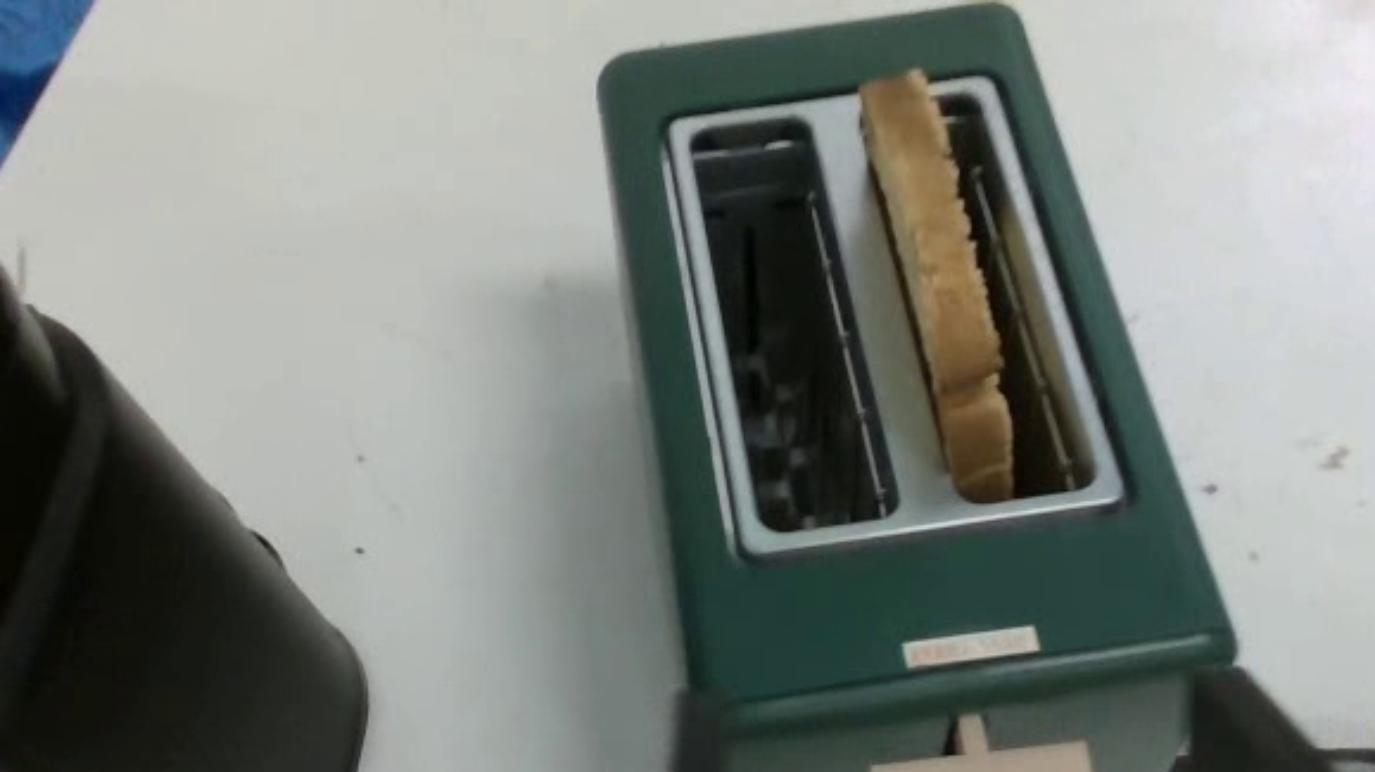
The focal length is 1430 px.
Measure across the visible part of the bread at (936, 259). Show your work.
Physical size ≈ 11.1 cm
Endpoints: (891, 77), (997, 499)
Size in pixels = √((997 - 891)² + (499 - 77)²) = 435 px
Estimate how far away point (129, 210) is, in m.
0.601
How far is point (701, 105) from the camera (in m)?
0.410
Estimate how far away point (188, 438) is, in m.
0.547
